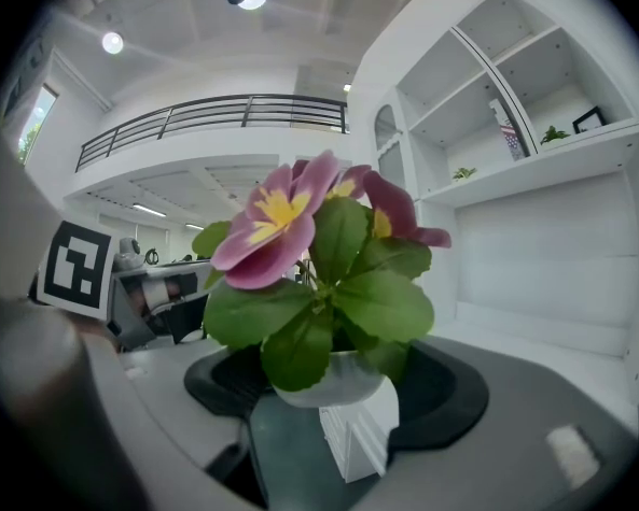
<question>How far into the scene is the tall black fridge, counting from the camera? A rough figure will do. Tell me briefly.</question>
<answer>I'd need a view that shows the tall black fridge, and this one doesn't.</answer>
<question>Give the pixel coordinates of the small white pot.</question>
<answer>(334,384)</answer>
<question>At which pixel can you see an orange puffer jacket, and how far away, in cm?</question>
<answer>I don't see the orange puffer jacket anywhere in the frame.</answer>
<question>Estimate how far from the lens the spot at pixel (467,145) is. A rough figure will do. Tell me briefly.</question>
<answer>46 cm.</answer>
